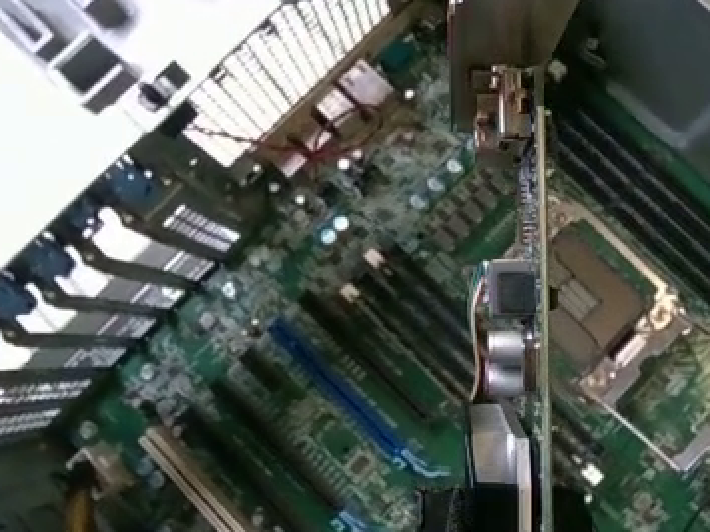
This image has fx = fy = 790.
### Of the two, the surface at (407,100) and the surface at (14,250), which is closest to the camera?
The surface at (14,250)

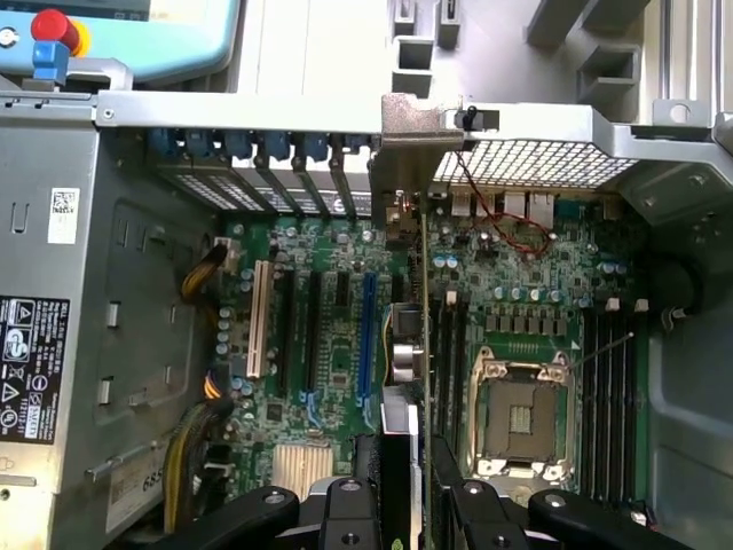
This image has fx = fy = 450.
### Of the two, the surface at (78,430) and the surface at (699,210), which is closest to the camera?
The surface at (78,430)

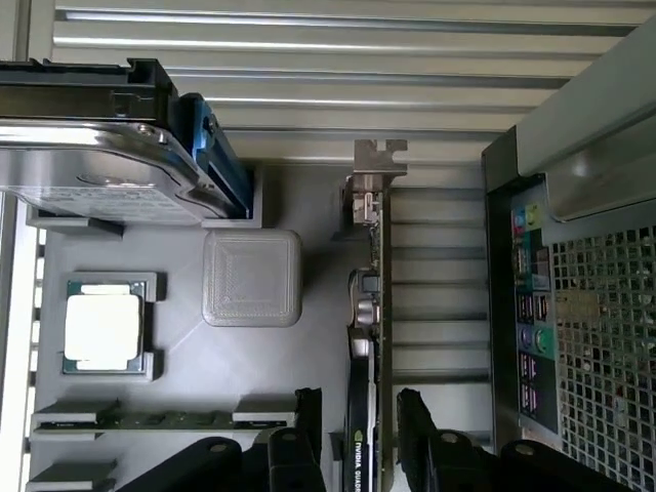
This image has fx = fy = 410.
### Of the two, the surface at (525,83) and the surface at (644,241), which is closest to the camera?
The surface at (644,241)

